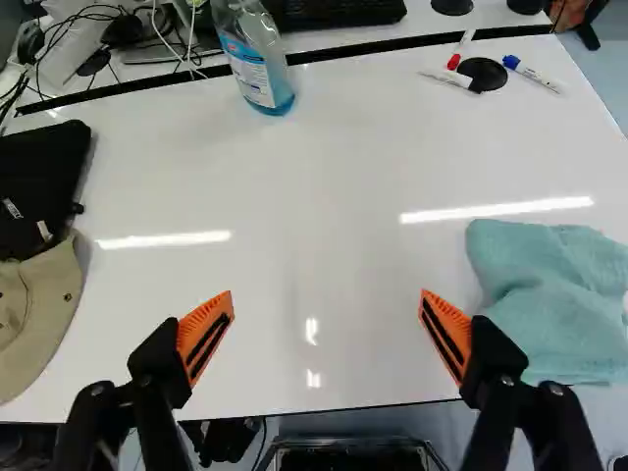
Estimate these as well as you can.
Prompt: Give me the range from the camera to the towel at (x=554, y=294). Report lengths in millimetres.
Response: The depth is 223 mm.

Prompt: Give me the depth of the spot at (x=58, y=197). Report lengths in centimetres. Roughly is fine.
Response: 37 cm, roughly.

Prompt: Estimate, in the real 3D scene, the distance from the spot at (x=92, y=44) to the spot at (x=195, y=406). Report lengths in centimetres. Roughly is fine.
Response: roughly 77 cm

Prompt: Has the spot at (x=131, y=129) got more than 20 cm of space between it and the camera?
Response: Yes.

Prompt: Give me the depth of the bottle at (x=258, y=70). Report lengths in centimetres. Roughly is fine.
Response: It's roughly 35 cm from the lens.

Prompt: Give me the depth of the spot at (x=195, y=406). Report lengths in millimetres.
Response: Depth: 284 mm.

